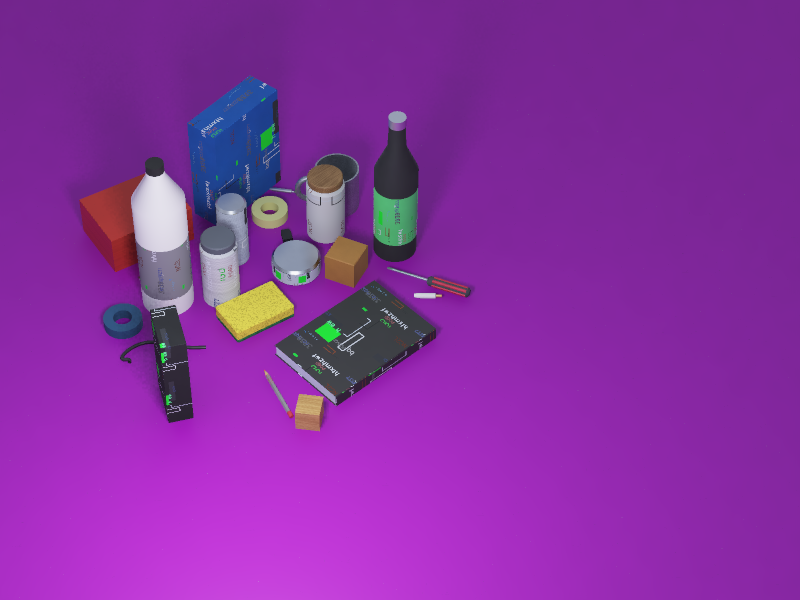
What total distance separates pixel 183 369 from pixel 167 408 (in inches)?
3.55

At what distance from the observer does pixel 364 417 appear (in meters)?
3.020

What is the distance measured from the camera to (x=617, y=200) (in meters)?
3.385

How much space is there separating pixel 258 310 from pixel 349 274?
0.569 feet

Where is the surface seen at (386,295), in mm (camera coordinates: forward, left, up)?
(3177, 23, 8)

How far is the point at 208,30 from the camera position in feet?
12.161

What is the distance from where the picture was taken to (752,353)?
313.1cm

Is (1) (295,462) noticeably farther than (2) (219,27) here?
No

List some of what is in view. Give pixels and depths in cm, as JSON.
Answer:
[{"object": "book", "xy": [355, 342], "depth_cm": 310.1}, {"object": "box", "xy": [172, 363], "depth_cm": 290.6}]

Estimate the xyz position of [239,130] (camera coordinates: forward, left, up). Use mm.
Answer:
(3215, 277, 292)

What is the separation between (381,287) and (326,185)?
0.199 meters

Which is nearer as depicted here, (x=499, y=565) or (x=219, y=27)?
(x=499, y=565)

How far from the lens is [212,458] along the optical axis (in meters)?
2.956

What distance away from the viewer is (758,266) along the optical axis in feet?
10.742

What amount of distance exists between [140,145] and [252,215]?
29.5 cm

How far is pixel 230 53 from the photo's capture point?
3.658 m

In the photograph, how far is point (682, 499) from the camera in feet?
9.564
